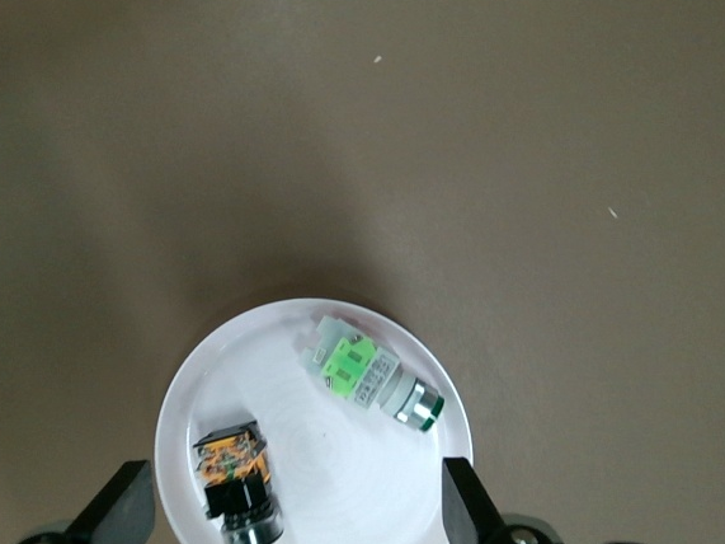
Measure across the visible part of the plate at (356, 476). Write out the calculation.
Actual span ≈ 18.4 cm
Opposite edges: (155, 444), (470, 444)
Span in the image = 470 − 155 = 315 px
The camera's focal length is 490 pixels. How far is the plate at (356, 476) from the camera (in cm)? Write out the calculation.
Distance from the camera = focal length × actual span / span in the image = 490 × 18.4 / 315 = 28.6 cm
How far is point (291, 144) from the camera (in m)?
0.298
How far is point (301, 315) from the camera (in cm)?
28.4
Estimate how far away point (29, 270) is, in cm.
30.8
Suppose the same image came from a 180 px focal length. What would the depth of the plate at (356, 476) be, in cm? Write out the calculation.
Distance from the camera = focal length × actual span / span in the image = 180 × 18.4 / 315 = 10.5 cm
